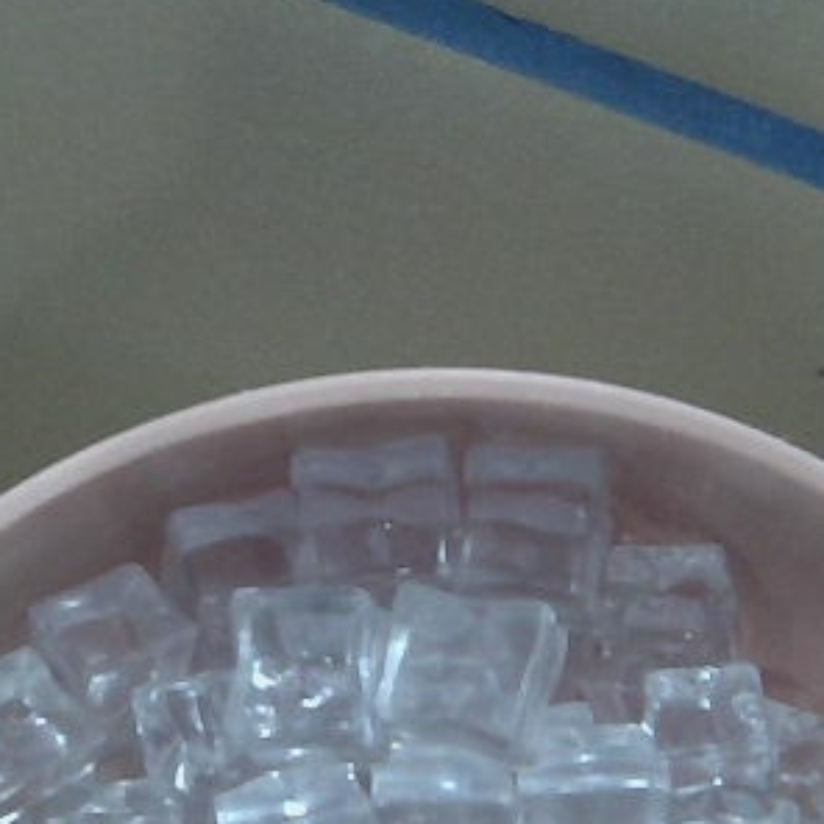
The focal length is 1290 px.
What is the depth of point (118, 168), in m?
0.249
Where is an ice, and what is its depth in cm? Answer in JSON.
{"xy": [469, 669], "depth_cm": 19.7}
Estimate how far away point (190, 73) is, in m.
0.247
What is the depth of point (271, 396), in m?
0.156
